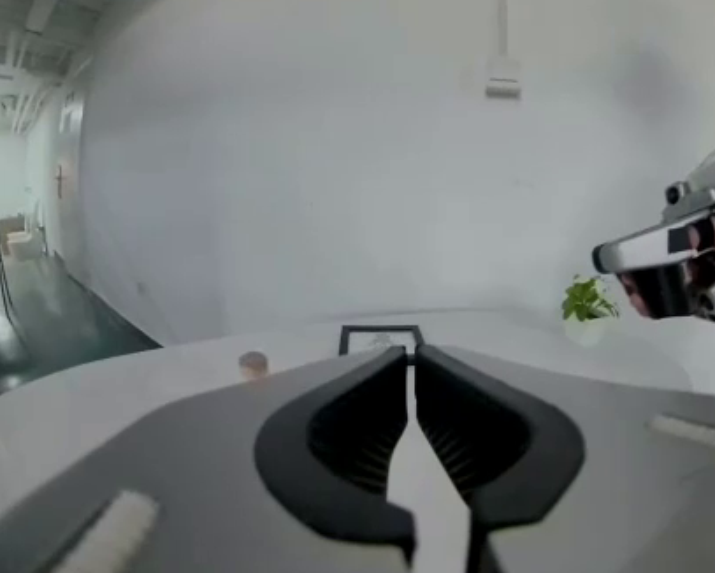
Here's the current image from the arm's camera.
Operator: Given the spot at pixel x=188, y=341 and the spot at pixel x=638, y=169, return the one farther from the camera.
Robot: the spot at pixel x=188, y=341
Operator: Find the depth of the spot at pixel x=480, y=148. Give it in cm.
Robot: roughly 54.4 cm
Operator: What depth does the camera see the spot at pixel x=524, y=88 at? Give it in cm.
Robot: roughly 44.5 cm
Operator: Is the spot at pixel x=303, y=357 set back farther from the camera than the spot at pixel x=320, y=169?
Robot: no
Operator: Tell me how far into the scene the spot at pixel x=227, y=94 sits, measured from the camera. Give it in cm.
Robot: roughly 81.1 cm
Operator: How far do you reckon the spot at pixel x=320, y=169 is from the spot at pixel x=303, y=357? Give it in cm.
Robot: roughly 53.3 cm
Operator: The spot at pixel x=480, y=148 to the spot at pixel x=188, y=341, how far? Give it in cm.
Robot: roughly 156.0 cm
